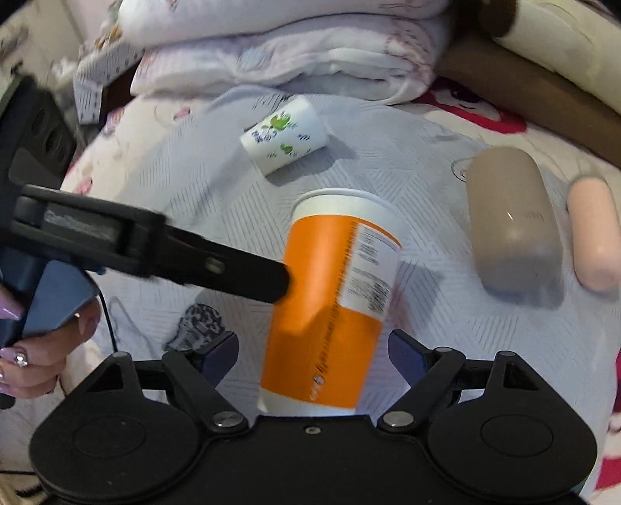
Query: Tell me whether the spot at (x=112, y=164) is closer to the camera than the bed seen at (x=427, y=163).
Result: Nope
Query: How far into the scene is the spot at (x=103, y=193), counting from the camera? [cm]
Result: 36.0 centimetres
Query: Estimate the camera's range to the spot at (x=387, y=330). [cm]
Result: 17.1 centimetres
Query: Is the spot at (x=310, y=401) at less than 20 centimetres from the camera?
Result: Yep
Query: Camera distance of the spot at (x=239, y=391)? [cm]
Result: 17.6 centimetres
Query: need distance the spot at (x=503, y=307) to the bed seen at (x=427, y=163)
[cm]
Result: 16.8 centimetres
